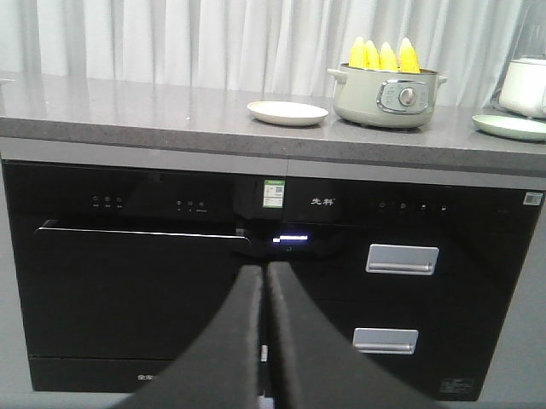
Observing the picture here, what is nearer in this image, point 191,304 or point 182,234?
point 182,234

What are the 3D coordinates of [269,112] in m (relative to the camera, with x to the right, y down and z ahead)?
(0.015, -0.189, 1.071)

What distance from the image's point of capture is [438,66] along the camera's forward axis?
146.8cm

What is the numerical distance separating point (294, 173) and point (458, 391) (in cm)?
78.8

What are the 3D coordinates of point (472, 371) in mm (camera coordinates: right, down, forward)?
(555, 492, 1136)

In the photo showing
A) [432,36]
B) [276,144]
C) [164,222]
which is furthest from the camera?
[432,36]

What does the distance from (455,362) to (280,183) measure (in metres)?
0.692

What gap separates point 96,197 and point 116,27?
29.40 inches

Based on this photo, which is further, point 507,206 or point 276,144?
point 507,206

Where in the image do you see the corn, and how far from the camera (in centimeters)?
(385, 56), 112.0 centimeters

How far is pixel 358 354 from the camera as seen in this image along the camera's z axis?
0.245ft

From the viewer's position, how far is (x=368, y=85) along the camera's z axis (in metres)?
0.972

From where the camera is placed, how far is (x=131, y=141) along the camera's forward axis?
2.841 feet

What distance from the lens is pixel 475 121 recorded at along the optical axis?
1072 mm

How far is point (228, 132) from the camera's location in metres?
0.873

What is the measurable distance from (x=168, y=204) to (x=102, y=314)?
323mm

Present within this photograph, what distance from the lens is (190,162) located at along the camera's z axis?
0.892m

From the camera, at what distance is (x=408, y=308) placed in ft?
3.463
